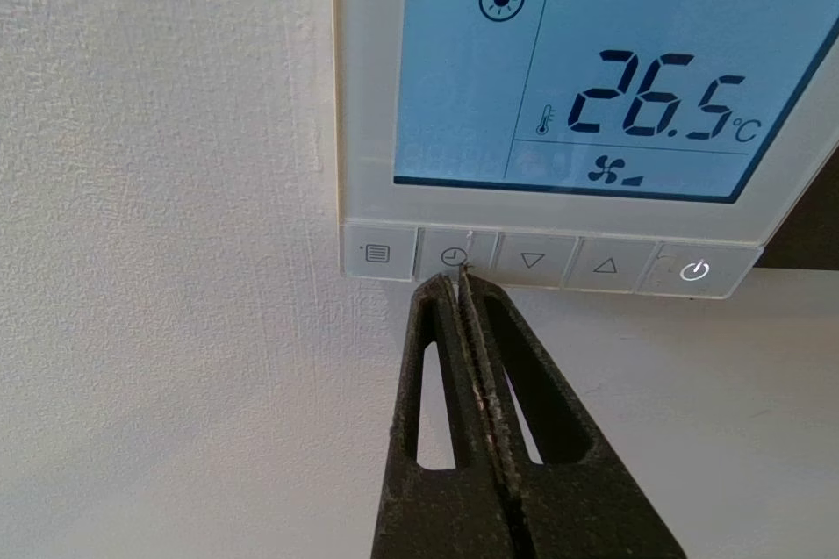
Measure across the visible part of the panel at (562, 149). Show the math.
True span ≈ 8.7 cm
Opposite edges: (339, 149), (835, 149)
Span in pixels = 835 − 339 = 496 px
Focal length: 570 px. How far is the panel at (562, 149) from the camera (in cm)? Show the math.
Distance = focal length × true span ÷ span in pixels = 570 × 8.7 ÷ 496 = 10.0 cm
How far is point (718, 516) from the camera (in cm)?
23.3
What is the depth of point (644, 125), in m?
0.097
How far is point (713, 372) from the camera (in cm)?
17.0
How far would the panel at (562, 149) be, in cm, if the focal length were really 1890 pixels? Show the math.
Distance = focal length × true span ÷ span in pixels = 1890 × 8.7 ÷ 496 = 33.2 cm
